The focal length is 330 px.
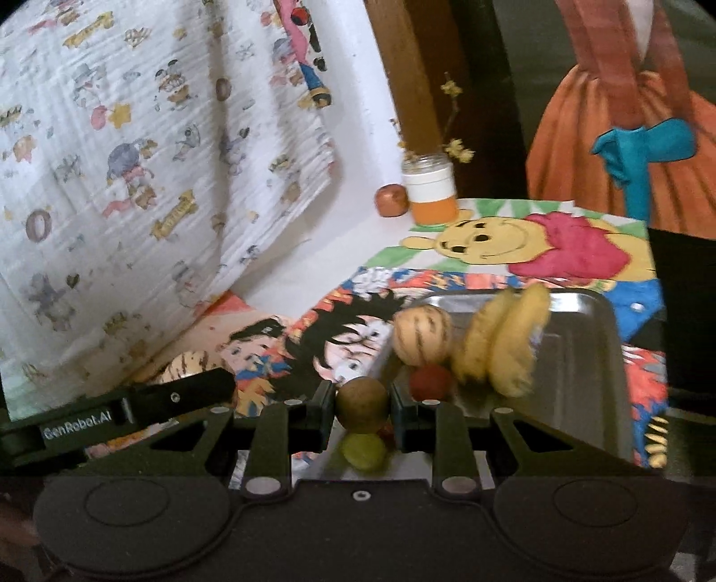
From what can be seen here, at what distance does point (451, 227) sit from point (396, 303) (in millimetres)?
212

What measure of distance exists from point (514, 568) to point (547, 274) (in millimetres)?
353

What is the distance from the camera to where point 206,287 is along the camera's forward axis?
0.401 meters

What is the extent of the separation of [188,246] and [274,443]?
14.31 inches

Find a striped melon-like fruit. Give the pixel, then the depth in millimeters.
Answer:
(423,336), 246 millimeters

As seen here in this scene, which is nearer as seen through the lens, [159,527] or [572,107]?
[159,527]

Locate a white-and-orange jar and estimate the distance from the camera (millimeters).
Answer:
[432,195], 486 millimeters

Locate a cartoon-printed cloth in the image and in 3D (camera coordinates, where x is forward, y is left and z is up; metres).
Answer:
[134,157], at (0.282, 0.253, 0.169)

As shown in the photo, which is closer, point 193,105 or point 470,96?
point 193,105

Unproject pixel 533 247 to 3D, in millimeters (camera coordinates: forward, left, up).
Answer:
(386, -220, 78)

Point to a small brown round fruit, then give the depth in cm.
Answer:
[361, 404], 12.7 cm

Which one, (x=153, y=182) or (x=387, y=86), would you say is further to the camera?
(x=387, y=86)

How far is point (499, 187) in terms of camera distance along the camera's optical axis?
0.715 m

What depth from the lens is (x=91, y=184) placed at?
9.94 inches

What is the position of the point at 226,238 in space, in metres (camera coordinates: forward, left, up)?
(0.412, 0.179, 0.093)

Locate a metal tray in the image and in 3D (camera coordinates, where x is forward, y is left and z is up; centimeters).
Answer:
(577, 358), at (21.9, -16.8, -3.9)

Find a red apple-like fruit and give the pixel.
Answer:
(392, 200)

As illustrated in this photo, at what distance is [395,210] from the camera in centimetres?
58.6

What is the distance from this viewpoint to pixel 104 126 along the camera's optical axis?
24.2 centimetres

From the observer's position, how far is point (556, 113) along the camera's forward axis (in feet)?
1.710

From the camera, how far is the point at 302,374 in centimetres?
30.5

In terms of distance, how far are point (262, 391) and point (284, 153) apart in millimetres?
324

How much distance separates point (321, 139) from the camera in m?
0.474
